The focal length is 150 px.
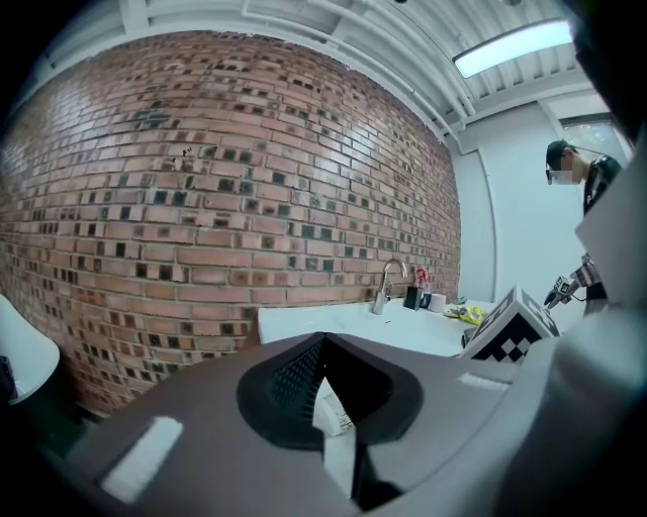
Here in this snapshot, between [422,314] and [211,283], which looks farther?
[422,314]

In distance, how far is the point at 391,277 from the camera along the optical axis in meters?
0.78

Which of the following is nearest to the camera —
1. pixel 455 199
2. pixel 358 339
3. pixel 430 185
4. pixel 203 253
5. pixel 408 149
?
pixel 358 339

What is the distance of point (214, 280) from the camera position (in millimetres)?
424

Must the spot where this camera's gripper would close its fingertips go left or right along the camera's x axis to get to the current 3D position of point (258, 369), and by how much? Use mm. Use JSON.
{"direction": "left", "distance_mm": 38}

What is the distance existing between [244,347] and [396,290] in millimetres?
790

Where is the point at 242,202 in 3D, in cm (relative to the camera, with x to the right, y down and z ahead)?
(-27.0, -18.5, 45.5)

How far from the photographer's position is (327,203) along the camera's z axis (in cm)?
59.5

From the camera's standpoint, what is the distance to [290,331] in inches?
16.74

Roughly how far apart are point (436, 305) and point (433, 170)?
1130 millimetres

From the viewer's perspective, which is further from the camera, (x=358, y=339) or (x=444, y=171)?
(x=444, y=171)

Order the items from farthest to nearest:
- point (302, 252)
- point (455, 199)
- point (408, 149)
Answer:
1. point (455, 199)
2. point (408, 149)
3. point (302, 252)

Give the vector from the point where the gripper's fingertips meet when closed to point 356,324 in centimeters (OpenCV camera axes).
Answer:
(11.7, 20.0, 43.4)

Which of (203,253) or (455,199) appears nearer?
(203,253)

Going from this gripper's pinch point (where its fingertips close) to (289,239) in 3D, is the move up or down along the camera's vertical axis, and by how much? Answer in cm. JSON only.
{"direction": "up", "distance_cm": 11.8}

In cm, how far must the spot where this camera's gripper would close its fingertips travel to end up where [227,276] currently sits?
45.9

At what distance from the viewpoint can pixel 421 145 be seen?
0.98 meters

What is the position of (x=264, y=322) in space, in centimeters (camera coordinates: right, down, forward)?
(-18.5, 20.3, 43.8)

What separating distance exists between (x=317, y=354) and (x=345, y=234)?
1.886 feet

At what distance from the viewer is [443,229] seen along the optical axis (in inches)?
42.90

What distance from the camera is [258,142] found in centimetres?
46.3

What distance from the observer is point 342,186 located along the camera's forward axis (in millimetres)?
625

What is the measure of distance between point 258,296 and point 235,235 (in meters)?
0.22

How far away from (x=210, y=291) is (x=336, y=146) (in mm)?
773

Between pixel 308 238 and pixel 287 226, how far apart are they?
0.09 metres

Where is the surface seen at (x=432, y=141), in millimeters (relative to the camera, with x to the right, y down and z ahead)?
(1092, -1172, 1114)

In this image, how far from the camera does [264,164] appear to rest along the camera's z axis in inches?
18.89
